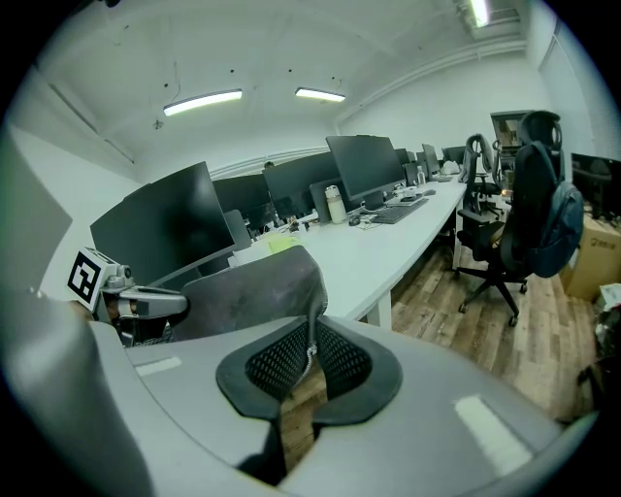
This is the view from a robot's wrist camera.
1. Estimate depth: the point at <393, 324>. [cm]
87.1 centimetres from the camera.
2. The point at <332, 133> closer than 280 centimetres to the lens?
no
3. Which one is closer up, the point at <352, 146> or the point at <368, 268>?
the point at <368, 268>
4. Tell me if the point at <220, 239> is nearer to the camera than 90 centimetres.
yes
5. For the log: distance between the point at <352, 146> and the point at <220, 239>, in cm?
Around 72.9 centimetres, point to point.
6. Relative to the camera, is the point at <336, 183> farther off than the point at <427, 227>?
yes
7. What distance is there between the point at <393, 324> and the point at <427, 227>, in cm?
Roughly 78.5 centimetres.
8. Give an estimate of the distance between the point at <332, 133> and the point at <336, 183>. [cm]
422.0 centimetres
